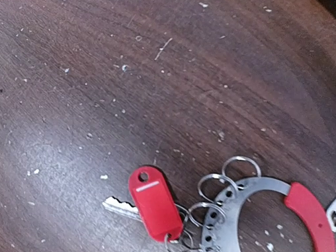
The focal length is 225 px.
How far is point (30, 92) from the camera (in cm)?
13.5
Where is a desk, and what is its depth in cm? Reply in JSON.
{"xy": [50, 91], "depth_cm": 13.4}
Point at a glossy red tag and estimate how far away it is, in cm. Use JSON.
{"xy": [155, 202], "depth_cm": 13.2}
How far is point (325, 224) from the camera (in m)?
0.130
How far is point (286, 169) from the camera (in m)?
0.131
